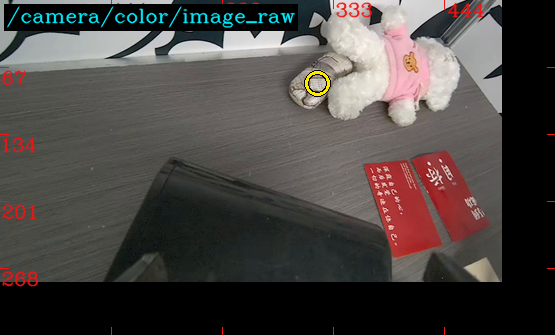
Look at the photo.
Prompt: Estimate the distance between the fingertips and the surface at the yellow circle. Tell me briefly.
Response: approx 0.43 m

